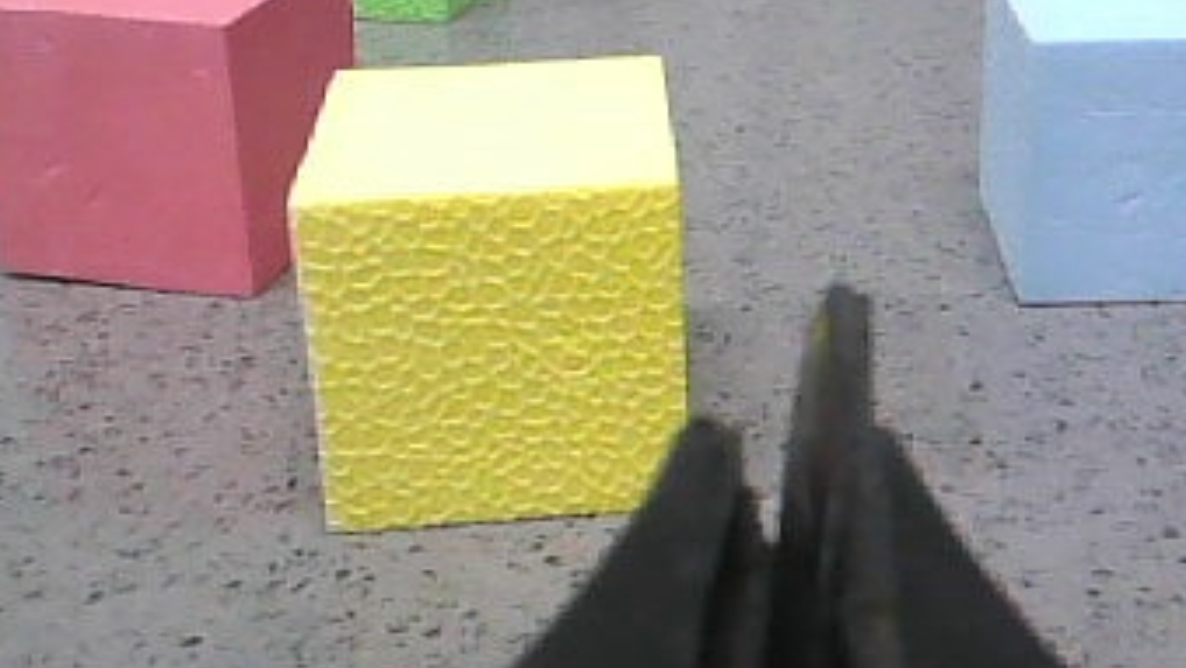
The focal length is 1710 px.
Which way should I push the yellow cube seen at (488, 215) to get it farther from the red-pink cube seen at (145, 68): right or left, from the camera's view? right
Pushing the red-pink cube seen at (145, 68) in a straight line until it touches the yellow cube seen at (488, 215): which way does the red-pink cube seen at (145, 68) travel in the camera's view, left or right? right
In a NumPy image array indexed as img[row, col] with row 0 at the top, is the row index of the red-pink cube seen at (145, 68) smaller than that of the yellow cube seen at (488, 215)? yes
